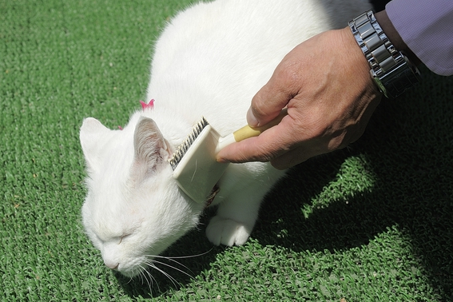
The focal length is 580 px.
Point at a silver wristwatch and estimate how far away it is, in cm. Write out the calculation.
Location: (383, 57)
Endpoints: (357, 17), (405, 90)
Size in pixels = √((405 − 357)² + (90 − 17)²) = 87 px
True size ≈ 6.6 cm
Depth = focal length × true size / size in pixels = 580 × 6.6 / 87 = 44.0 cm
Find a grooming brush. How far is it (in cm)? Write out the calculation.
Location: (203, 157)
Endpoints: (177, 184), (286, 109)
Size in pixels = √((286 − 177)² + (184 − 109)²) = 132 px
True size ≈ 10.6 cm
Depth = focal length × true size / size in pixels = 580 × 10.6 / 132 = 46.6 cm
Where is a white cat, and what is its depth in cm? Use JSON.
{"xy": [216, 93], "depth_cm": 53.9}
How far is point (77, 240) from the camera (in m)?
0.567
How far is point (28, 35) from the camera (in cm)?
79.9
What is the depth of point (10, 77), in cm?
73.0
